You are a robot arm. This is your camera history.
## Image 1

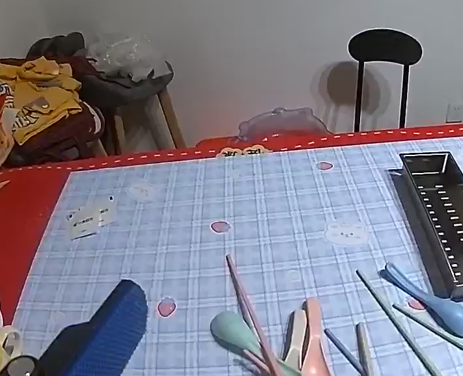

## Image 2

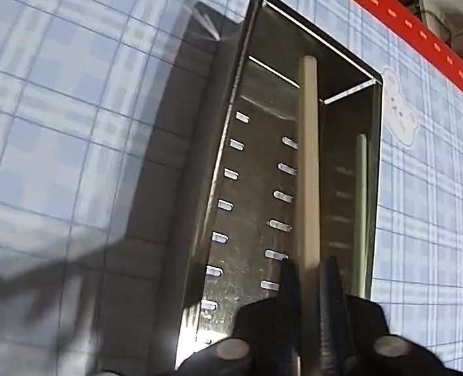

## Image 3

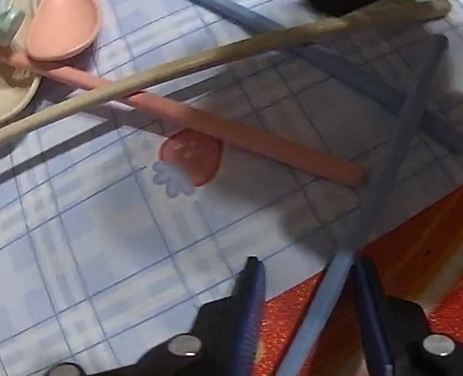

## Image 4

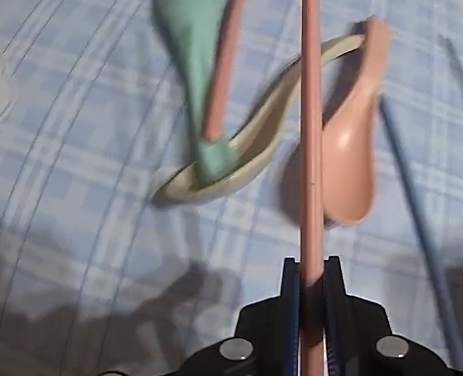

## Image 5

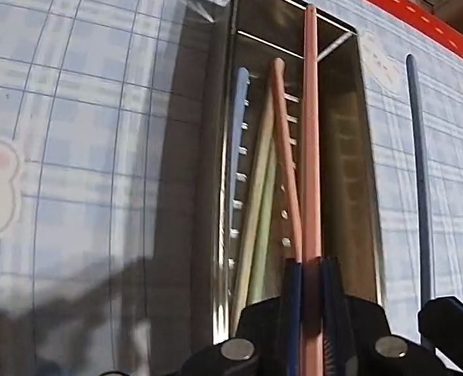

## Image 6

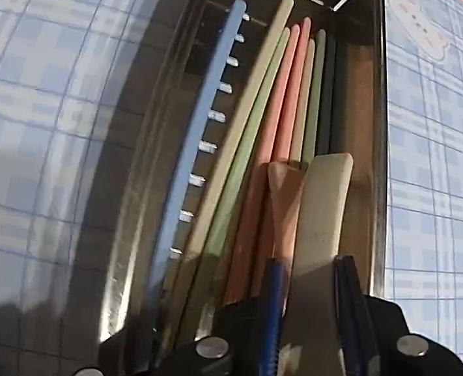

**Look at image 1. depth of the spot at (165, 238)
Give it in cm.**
61.4

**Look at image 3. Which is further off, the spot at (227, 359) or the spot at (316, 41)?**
spot at (316, 41)

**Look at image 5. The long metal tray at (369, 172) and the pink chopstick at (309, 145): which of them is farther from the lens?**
long metal tray

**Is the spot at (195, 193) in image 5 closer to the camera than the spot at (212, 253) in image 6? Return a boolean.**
False

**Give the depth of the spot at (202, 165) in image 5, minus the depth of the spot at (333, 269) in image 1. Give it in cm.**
-32.5

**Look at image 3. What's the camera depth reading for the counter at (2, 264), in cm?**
14.5

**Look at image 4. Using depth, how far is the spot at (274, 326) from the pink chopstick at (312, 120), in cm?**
6.4

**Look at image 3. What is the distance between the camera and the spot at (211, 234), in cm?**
13.9

